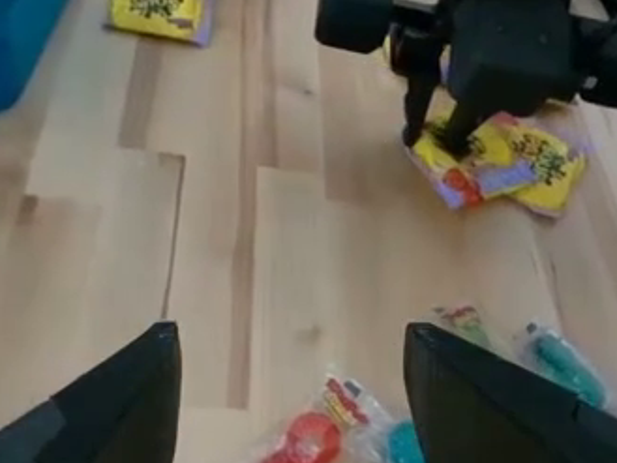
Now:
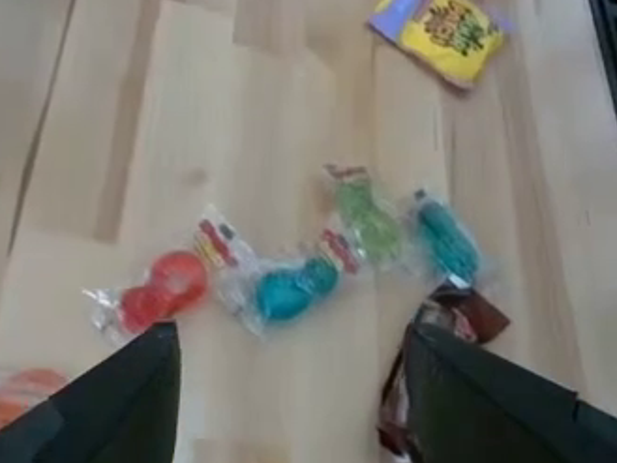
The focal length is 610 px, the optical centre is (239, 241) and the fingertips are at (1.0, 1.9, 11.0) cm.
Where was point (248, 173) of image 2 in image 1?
[361, 326]
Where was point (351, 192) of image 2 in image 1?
[465, 333]
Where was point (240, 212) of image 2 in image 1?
[360, 366]
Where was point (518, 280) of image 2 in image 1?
out of view
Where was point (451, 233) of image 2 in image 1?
[571, 365]
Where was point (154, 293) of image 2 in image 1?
[292, 458]
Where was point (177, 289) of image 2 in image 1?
[313, 451]
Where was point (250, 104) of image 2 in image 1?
[352, 257]
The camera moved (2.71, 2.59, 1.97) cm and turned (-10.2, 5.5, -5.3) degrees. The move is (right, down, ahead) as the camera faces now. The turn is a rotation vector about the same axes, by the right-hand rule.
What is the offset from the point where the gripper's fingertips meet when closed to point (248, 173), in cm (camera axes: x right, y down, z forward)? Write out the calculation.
In image 1: (361, 326)
Lens distortion: small
With the camera's turn undone = (361, 326) rotated by (10.2, -5.5, 5.3) degrees = (297, 224)
Parallax in y = 224 - 173 = 51 px
Pixels from centre = 224 - 241 = -17 px
Depth = (focal length * move down - pixels from centre * move ahead) / parallax = (610 * 2.59 - (-17) * 1.97) / 51 = (1579.9 - (-33.49)) / 51 = 1613.39 / 51 = 31.6 cm
Right of the camera = (x - centre x) * depth / focal length = (248 - 239) * 31.6 / 610 = 0.5 cm
Down from the camera = (y - centre y) * depth / focal length = (173 - 241) * 31.6 / 610 = -3.5 cm
Offset = (right, down, depth) - fingertips = (0.5, -3.5, 31.6) - (1.0, 1.9, 11.0) = (-0.5, -5.4, 20.6) cm
Between the fingers? no
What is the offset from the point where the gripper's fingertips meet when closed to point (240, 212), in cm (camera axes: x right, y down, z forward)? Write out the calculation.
In image 1: (360, 366)
Lens distortion: small
With the camera's turn undone = (360, 366) rotated by (10.2, -5.5, 5.3) degrees = (291, 262)
Parallax in x = 291 - 240 = 51 px
Pixels from centre = 291 - 239 = 52 px
Depth = (focal length * move right - pixels from centre * move ahead) / parallax = (610 * 2.71 - 52 * 1.97) / 51 = (1653.1 - 102.44) / 51 = 1550.66 / 51 = 30.4 cm
Right of the camera = (x - centre x) * depth / focal length = (240 - 239) * 30.4 / 610 = 0.0 cm
Down from the camera = (y - centre y) * depth / focal length = (212 - 241) * 30.4 / 610 = -1.4 cm
Offset = (right, down, depth) - fingertips = (0.0, -1.4, 30.4) - (1.0, 1.9, 11.0) = (-1.0, -3.3, 19.4) cm
Between the fingers? no
